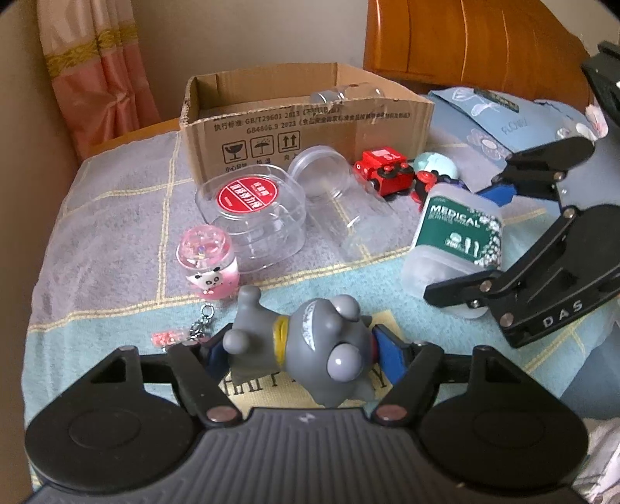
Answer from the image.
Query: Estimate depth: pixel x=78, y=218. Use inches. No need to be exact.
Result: Approx. 9 in.
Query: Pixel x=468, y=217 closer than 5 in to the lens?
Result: Nope.
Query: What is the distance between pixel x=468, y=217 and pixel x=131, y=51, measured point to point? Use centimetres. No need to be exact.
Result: Approx. 80 cm.
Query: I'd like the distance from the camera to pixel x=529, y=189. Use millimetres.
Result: Approx. 155 mm.
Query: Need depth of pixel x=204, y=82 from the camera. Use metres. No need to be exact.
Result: Approx. 0.36 m.
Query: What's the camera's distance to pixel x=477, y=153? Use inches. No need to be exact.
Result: Approx. 14 in.
